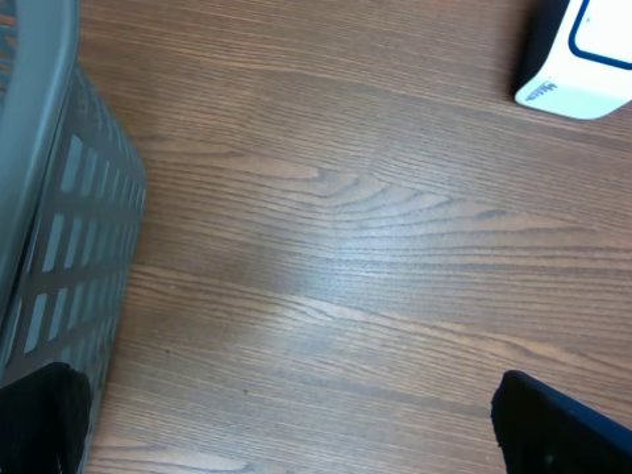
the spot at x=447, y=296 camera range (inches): 17
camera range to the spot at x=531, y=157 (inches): 17
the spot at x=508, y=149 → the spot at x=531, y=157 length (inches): 1
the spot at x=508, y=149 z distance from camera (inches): 17
